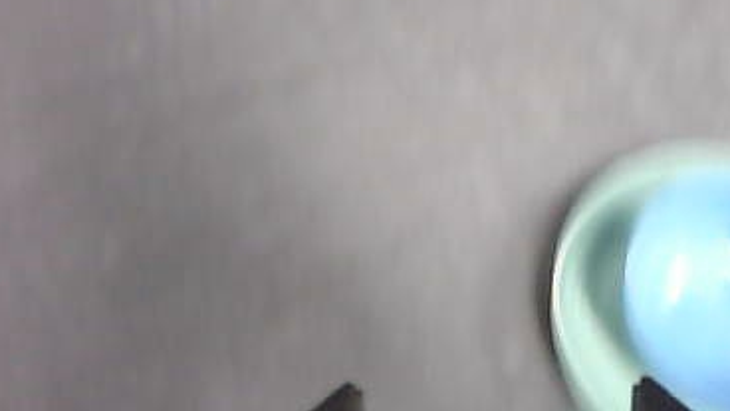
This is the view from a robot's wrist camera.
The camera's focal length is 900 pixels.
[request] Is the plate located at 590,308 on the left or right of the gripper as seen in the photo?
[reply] right
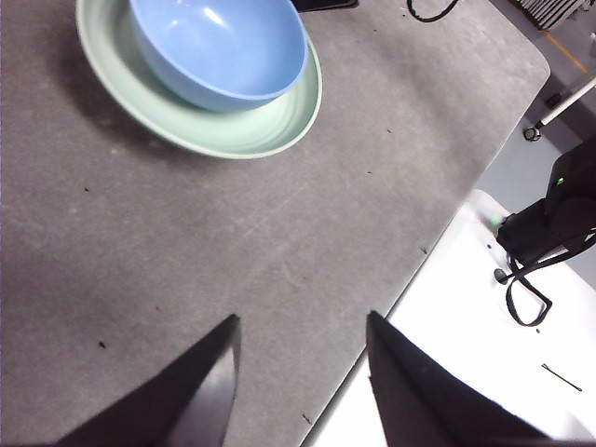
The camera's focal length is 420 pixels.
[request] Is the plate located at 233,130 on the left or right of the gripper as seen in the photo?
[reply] left
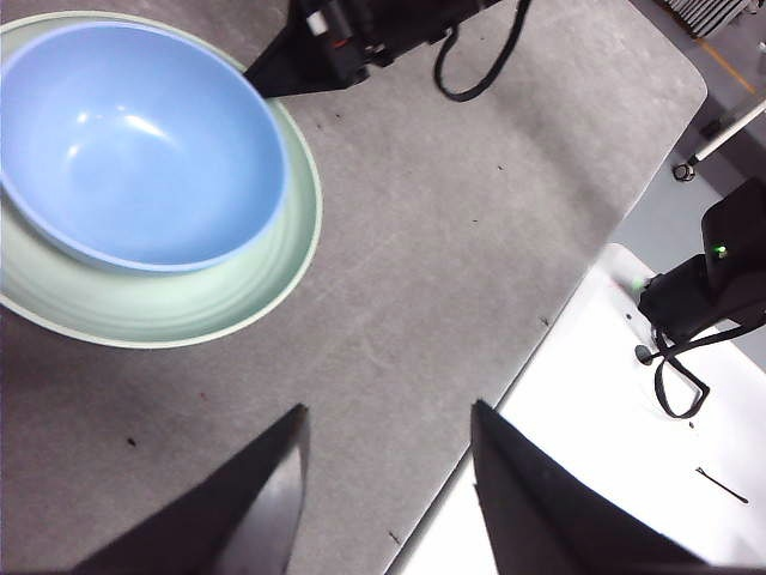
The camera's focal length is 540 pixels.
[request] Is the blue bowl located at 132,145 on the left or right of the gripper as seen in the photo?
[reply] left
